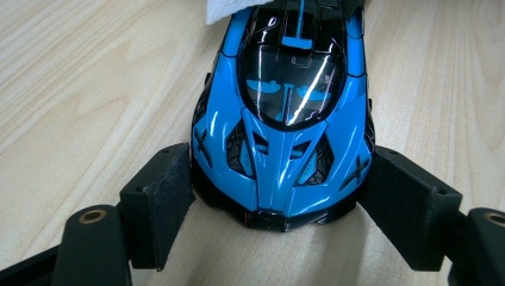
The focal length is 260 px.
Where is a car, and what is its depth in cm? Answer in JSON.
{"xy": [282, 134], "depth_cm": 8.4}
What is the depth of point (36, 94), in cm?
12.4
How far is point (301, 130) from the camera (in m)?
0.085
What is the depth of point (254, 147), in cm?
8.3
